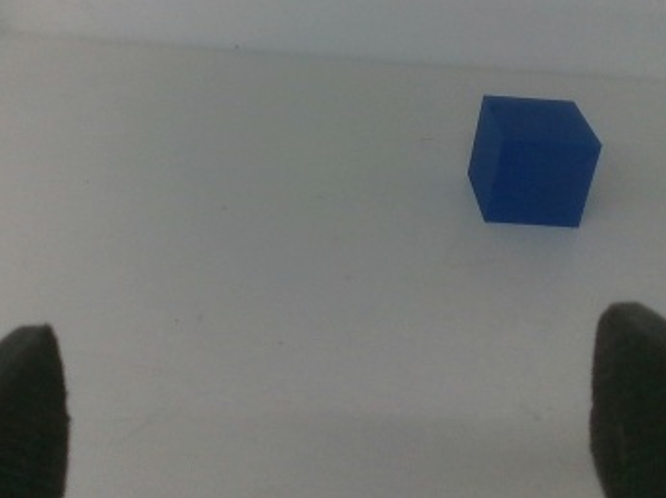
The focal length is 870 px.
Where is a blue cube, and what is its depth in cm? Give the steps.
Pixel: (536, 143)
Endpoints: (530, 224), (537, 99)
Span in pixels = sqrt((537 - 530)^2 + (224 - 99)^2) = 125 px
Real span ≈ 6.7 cm
Depth = focal length * real span / span in pixels = 870 * 6.7 / 125 = 46.6 cm
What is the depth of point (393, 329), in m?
0.383
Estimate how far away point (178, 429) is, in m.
0.326
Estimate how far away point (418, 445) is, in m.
0.326
